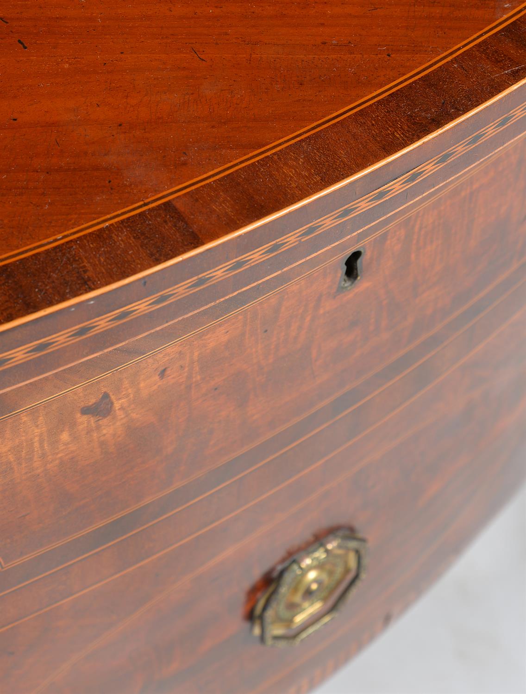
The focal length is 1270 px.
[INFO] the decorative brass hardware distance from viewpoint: 61.0 cm
